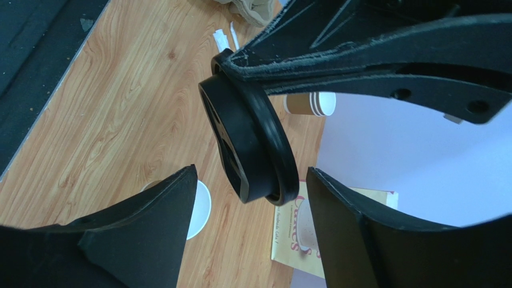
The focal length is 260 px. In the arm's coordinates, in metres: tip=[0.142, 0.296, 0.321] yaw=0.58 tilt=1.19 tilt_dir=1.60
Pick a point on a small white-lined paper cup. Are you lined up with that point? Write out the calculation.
Small white-lined paper cup: pixel (203, 210)
Spot straight below the gripper: (70, 161)
Error right in the picture ≈ 0.148 m
Error up in the picture ≈ -0.078 m
Picture right, in the arm's axes = (cos(yaw), sin(yaw)) = (cos(0.58), sin(0.58)) = (0.836, 0.548)
Picture up, in the arm's axes = (-sin(yaw), cos(yaw)) = (-0.548, 0.836)
Move = error right × picture right + error up × picture up = 0.148 × (0.836, 0.548) + (-0.078) × (-0.548, 0.836) = (0.166, 0.016) m
Goal = tip + move = (0.142, 0.296) + (0.166, 0.016) = (0.308, 0.312) m
Distance to move = √(0.166² + 0.016²) = 0.167 m
Lined up (within 0.02 m)? 0.167 ≥ 0.02, so no
